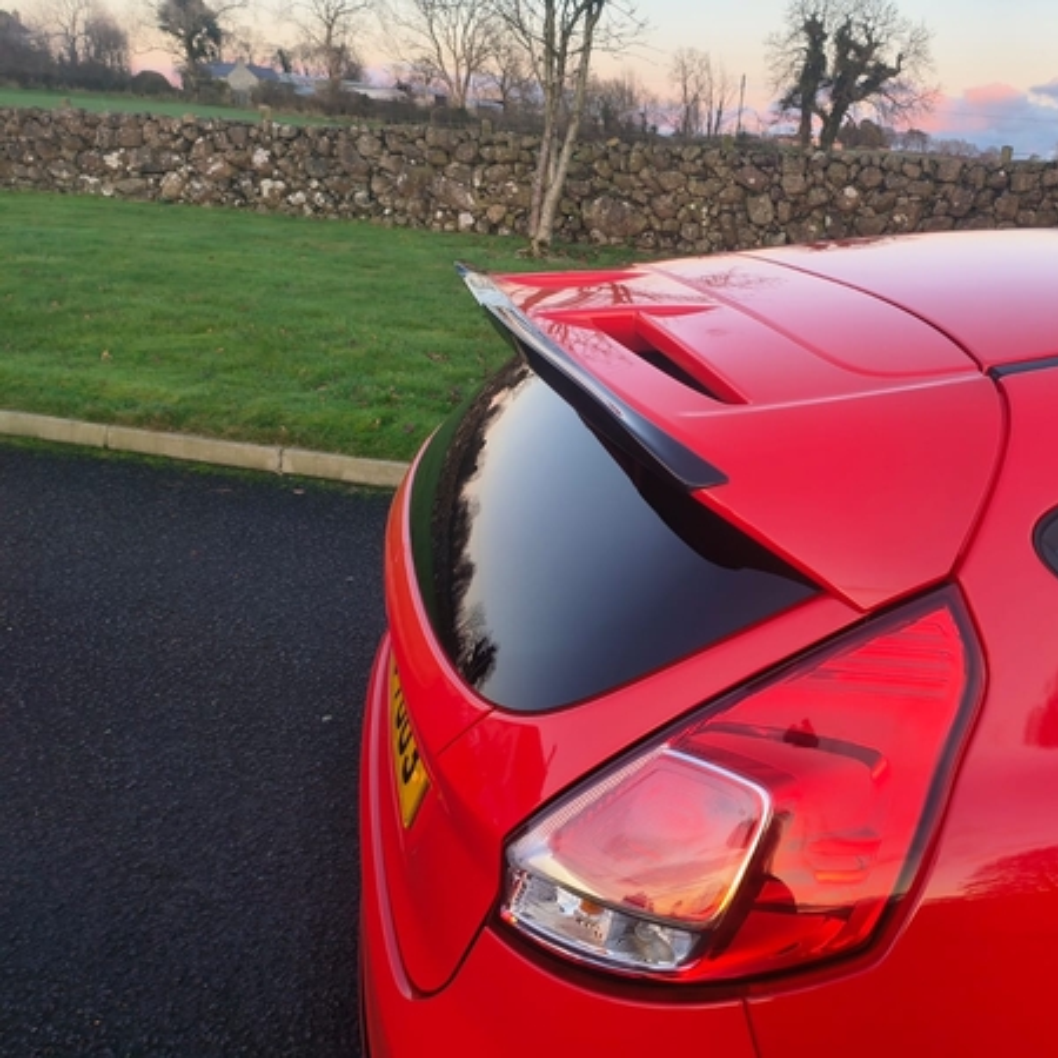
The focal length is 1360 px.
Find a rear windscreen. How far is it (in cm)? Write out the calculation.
Position in the image: (579, 558)
Endpoints: (438, 483), (730, 633)
Size in the image = √((730 − 438)² + (633 − 483)²) = 328 px
True size ≈ 59.0 cm
Distance = focal length × true size ÷ size in the image = 1360 × 59.0 ÷ 328 = 244.6 cm
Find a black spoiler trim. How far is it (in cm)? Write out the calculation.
Position in the image: (588, 391)
Endpoints: (457, 269), (711, 487)
Size in the image = √((711 − 457)² + (487 − 269)²) = 335 px
True size ≈ 58.9 cm
Distance = focal length × true size ÷ size in the image = 1360 × 58.9 ÷ 335 = 239.1 cm
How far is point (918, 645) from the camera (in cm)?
207.7
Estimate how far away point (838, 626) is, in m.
2.080
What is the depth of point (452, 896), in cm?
227.5
